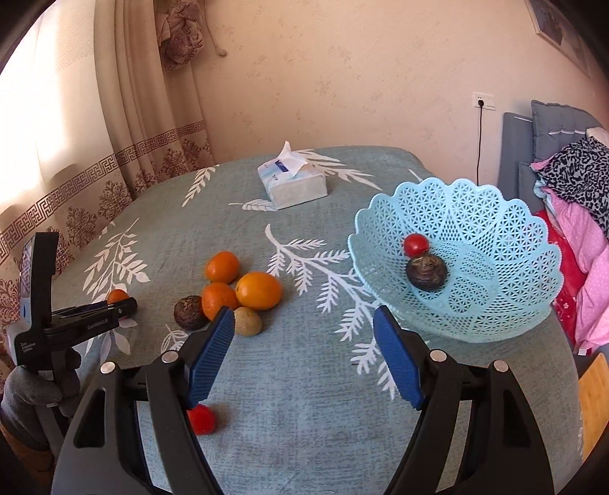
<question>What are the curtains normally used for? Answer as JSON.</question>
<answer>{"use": "covering a window to block light and give privacy"}</answer>
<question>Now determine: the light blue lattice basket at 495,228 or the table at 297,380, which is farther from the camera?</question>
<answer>Probably the light blue lattice basket.</answer>
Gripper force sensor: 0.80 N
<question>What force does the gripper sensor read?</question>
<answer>The gripper force sensor reads 0.80 N.</answer>
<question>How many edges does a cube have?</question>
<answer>A cube has 12 edges.</answer>
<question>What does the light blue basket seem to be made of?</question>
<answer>Molded plastic</answer>
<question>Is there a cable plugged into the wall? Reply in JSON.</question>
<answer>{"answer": "yes"}</answer>
